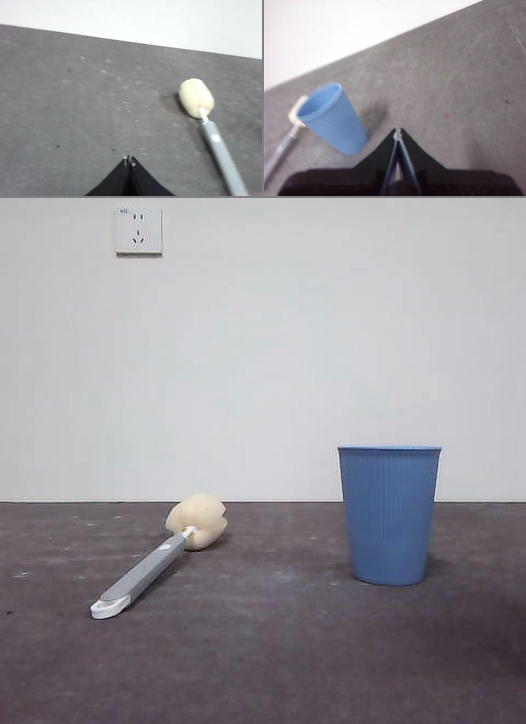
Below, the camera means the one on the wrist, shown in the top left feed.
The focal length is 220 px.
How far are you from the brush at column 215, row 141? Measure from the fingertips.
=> The fingertips are 25.6cm from the brush at column 215, row 141.
